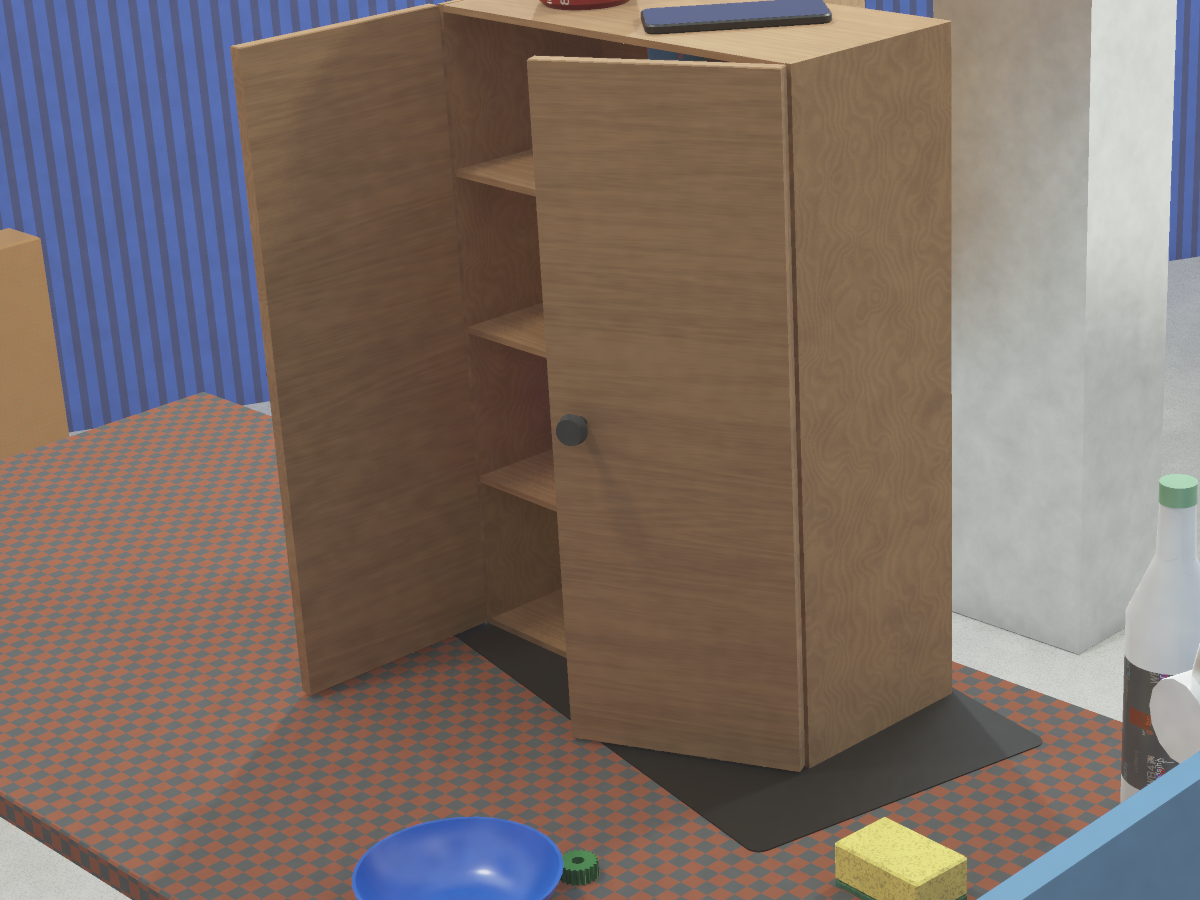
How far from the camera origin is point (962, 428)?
13.658ft

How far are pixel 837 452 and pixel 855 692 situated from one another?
234mm

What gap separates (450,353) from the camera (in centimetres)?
228.6

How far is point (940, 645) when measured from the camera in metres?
2.182

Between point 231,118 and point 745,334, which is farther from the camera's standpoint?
point 231,118

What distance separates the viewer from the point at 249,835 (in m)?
2.043

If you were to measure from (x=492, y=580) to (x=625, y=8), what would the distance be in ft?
1.981

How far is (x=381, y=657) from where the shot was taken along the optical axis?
7.613 feet

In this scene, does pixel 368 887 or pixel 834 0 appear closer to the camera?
pixel 368 887

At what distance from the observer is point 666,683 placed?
210.5 cm

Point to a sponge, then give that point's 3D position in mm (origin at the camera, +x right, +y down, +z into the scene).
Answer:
(898, 865), at (233, 324, 1866)

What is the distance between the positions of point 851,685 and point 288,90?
0.718m

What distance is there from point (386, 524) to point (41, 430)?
79.94 inches

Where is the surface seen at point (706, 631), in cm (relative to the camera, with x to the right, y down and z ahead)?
(9.2, 15.7, 207.0)

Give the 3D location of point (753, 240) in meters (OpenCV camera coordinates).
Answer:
(0.123, -0.168, 1.919)

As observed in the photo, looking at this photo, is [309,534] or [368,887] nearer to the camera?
[368,887]

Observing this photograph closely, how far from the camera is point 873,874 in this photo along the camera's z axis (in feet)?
6.155

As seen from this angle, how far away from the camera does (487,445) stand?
234.2 centimetres
